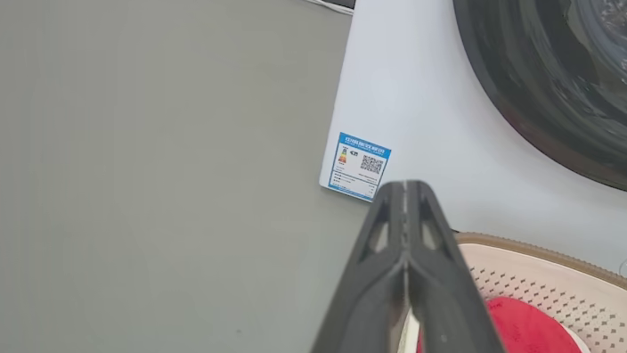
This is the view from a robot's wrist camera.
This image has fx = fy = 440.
The straight-line distance between the spot at (197,275) and the basket located at (608,329) is 52.9cm.
The straight-line distance between the spot at (7,60) and the spot at (75,28) is 12.8cm.
The straight-line distance between the spot at (598,110) and the spot at (0,175) is 73.7cm.
The straight-line distance between the spot at (346,141) and the spot at (74,135) is 41.3cm.
The distance from the camera to the basket located at (608,329) is 50.4cm.
